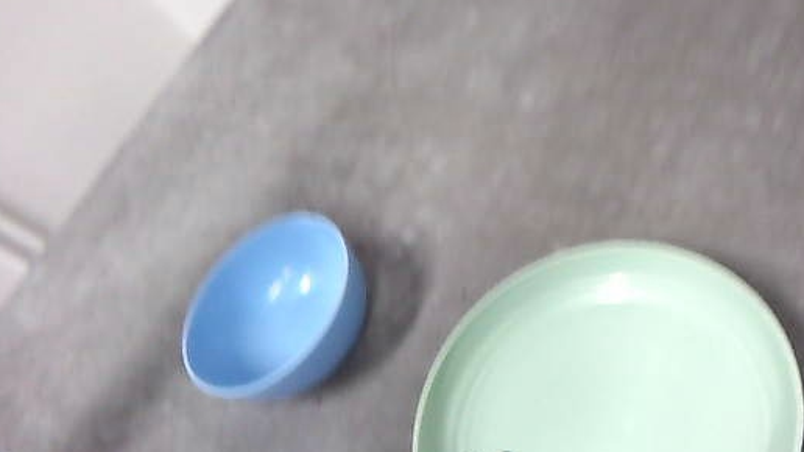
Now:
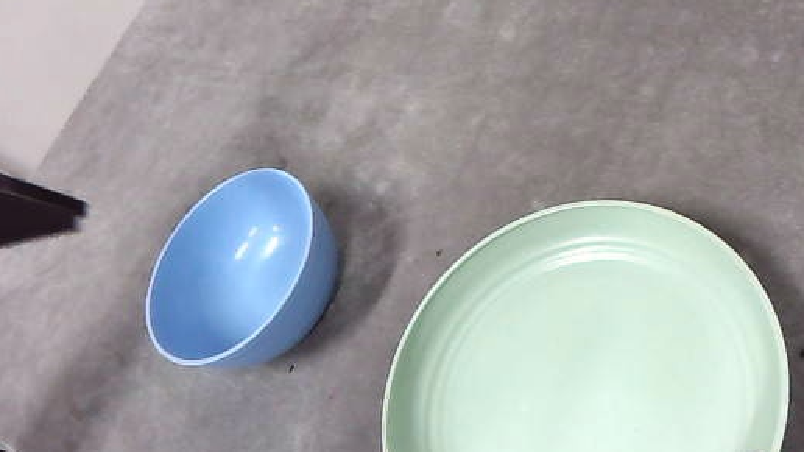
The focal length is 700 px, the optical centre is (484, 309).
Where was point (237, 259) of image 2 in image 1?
[272, 297]
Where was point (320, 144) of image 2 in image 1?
[348, 196]
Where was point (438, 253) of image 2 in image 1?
[463, 293]
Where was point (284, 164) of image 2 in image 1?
[318, 212]
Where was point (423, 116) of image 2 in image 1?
[449, 171]
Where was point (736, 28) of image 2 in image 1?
[740, 96]
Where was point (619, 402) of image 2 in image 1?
[641, 429]
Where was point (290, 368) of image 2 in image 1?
[318, 401]
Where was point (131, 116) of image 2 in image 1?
[164, 170]
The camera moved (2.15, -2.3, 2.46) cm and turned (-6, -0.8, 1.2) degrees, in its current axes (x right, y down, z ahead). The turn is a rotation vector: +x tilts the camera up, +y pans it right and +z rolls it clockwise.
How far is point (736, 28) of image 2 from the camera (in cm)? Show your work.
Same point in image 1: (740, 96)
Lens distortion: small
With the camera's turn undone = (740, 96) rotated by (6, 0.8, -1.2) degrees = (756, 6)
Disparity in y = 6 - 28 = -22 px
Pixels from centre = 6 - 309 = -303 px
Depth = (focal length * move down - pixels from centre * move ahead) / disparity = (700 * (-2.3) - (-303) * 2.46) / (-22) = (-1610 - (-745.38)) / (-22) = -864.62 / (-22) = 39.3 cm
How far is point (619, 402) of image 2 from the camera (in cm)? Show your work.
Same point in image 1: (641, 429)
Lens distortion: small
With the camera's turn undone = (641, 429) rotated by (6, 0.8, -1.2) degrees = (651, 352)
Disparity in y = 352 - 402 = -50 px
Pixels from centre = 352 - 309 = 43 px
Depth = (focal length * move down - pixels from centre * move ahead) / disparity = (700 * (-2.3) - 43 * 2.46) / (-50) = (-1610 - 105.78) / (-50) = -1715.78 / (-50) = 34.3 cm
